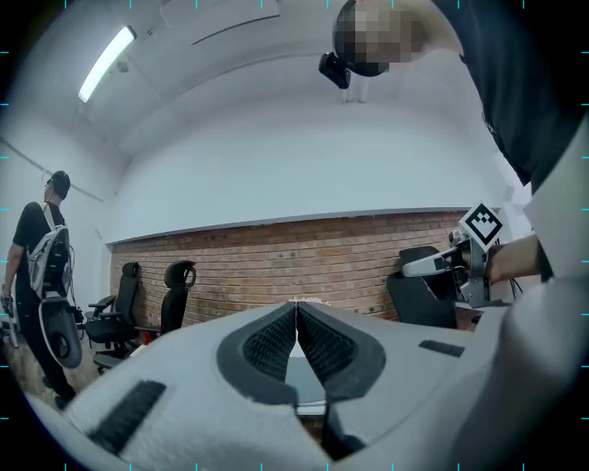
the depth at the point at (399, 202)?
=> 81.6cm
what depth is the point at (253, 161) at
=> 102.8cm
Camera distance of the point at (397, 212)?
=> 84.5cm
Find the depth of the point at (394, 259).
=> 85.9cm
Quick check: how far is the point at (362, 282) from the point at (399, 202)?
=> 61.4cm
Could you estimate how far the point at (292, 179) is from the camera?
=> 93.9cm
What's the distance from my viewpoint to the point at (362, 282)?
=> 85.0cm
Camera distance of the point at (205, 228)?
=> 97.0cm
